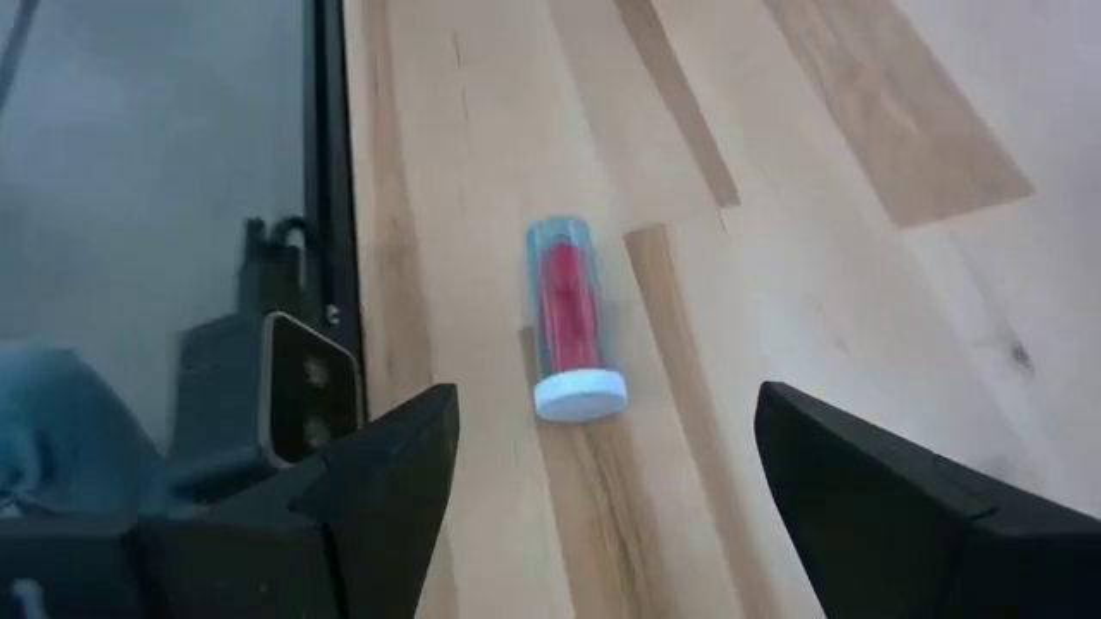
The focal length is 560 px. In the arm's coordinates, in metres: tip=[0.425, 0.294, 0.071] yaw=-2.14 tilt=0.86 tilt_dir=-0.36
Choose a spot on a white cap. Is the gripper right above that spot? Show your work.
White cap: at (578, 394)
Spot straight below the gripper: (644, 474)
Error right in the picture ≈ -0.014 m
Error up in the picture ≈ 0.017 m
Picture right, in the arm's axes = (cos(yaw), sin(yaw)) = (cos(-2.14), sin(-2.14)) = (-0.539, -0.842)
Picture up, in the arm's axes = (-sin(yaw), cos(yaw)) = (0.842, -0.539)
Move = error right × picture right + error up × picture up = -0.014 × (-0.539, -0.842) + 0.017 × (0.842, -0.539) = (0.022, 0.003) m
Goal = tip + move = (0.425, 0.294) + (0.022, 0.003) = (0.447, 0.297) m
Length of the move = √(0.022² + 0.003²) = 0.022 m
Lined up (within 0.02 m)? 0.022 ≥ 0.02, so no
